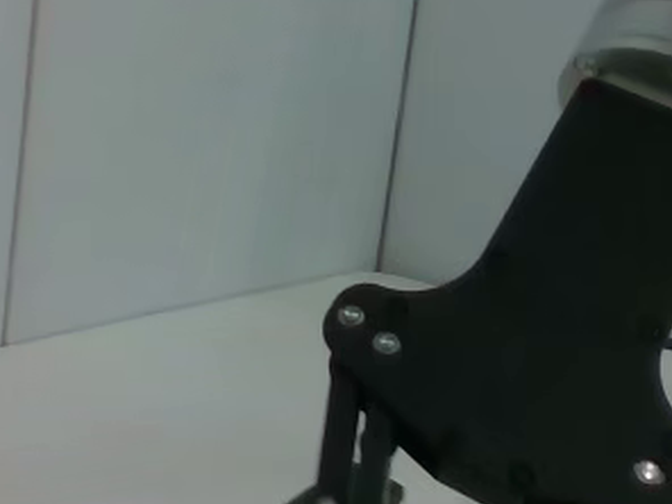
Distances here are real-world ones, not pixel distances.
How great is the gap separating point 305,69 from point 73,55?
0.229 meters

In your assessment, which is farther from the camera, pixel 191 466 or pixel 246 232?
pixel 246 232

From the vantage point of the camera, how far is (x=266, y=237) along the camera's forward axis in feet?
2.858

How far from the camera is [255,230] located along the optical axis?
858 millimetres

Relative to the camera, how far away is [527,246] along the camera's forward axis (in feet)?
1.037

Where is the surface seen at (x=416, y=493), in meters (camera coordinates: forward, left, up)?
(0.565, -0.033, -0.099)

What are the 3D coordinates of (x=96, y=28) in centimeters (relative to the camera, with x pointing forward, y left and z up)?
(68.1, 11.9, 11.1)

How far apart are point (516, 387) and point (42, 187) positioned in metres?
0.414

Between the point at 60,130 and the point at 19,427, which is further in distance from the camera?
the point at 60,130

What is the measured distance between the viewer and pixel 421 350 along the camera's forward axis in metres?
0.309

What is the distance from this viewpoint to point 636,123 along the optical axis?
1.061 feet

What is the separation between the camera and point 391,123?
0.995m

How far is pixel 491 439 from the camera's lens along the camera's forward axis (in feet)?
0.987

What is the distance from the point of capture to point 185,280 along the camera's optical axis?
2.623 ft

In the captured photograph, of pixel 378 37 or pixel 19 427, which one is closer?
pixel 19 427

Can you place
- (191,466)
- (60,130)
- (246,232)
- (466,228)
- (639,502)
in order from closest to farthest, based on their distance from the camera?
(639,502) → (191,466) → (60,130) → (246,232) → (466,228)

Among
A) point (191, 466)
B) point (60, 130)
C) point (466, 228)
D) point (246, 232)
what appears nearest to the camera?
point (191, 466)

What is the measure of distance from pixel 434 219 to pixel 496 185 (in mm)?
53

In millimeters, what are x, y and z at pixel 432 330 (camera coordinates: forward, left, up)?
(311, -22, -18)

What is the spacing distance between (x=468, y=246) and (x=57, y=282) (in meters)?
0.371

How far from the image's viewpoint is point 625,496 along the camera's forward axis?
295mm

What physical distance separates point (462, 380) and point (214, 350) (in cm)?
43.4

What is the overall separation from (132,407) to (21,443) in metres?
0.072
